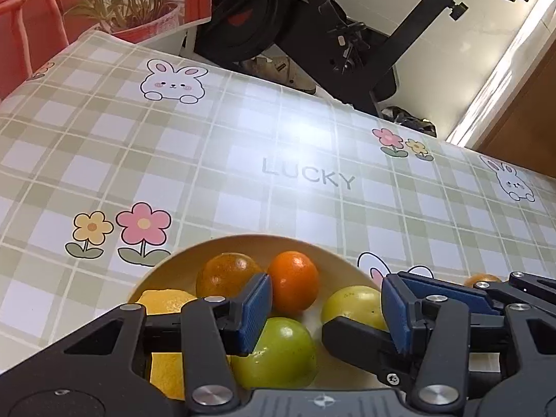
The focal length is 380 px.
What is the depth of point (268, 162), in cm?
34.8
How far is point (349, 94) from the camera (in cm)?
110.8
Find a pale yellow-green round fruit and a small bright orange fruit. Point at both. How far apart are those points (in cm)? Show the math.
Pale yellow-green round fruit: pixel (359, 302), depth ≈ 22.3 cm
Small bright orange fruit: pixel (294, 274), depth ≈ 23.5 cm
Difference in the image plane ≈ 4.2 cm
Depth difference = 23.5 - 22.3 = 1.2 cm
Straight-line distance = √(difference in the image plane² + depth difference²) = √(4.2² + 1.2²) = 4.4 cm
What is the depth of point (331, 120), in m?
0.433
